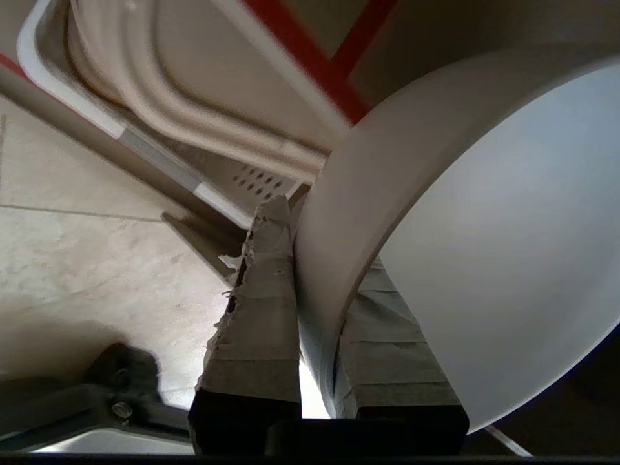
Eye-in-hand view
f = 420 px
Which is closest to the camera between pixel (471, 37) and pixel (130, 252)?
Answer:
pixel (471, 37)
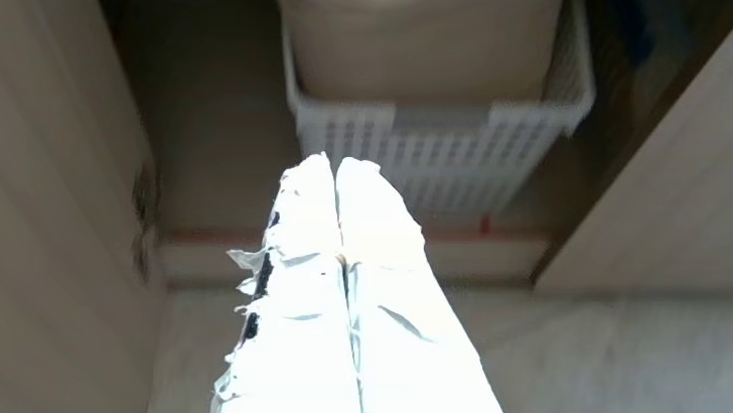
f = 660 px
Which is closest to the camera between pixel (193, 400) and pixel (107, 143)?
Answer:
pixel (107, 143)
